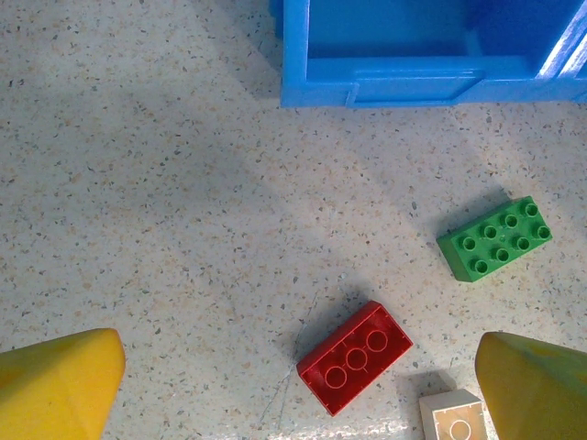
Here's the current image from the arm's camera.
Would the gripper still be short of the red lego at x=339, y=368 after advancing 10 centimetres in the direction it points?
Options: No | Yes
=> No
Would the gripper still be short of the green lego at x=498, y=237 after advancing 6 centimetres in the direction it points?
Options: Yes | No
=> Yes
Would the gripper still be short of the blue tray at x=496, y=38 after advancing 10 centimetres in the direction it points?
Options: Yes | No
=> Yes
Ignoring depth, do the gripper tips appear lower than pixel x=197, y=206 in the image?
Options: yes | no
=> yes
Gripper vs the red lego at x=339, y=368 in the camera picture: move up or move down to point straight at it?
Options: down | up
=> down
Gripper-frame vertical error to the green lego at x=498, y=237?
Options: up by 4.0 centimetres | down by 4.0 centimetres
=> down by 4.0 centimetres
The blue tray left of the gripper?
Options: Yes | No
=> No
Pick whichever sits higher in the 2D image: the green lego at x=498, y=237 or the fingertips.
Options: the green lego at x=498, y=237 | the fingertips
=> the green lego at x=498, y=237
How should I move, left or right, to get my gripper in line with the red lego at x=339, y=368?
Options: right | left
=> right
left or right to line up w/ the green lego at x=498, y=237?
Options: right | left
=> right
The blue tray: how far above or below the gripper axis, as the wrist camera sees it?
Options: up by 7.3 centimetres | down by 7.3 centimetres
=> up by 7.3 centimetres
